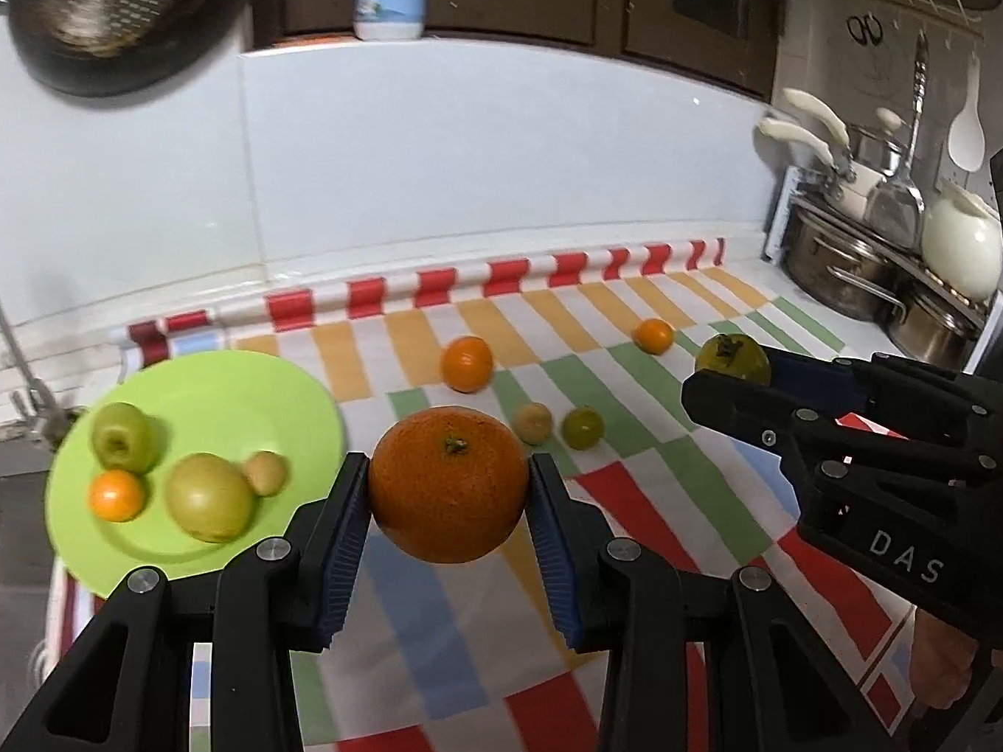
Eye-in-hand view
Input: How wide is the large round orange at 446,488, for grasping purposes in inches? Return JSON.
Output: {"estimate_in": 1.5}
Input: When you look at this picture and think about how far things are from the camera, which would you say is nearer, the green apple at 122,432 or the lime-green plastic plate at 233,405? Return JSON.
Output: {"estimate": "green apple"}
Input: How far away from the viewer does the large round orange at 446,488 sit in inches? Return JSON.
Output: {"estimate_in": 3.9}
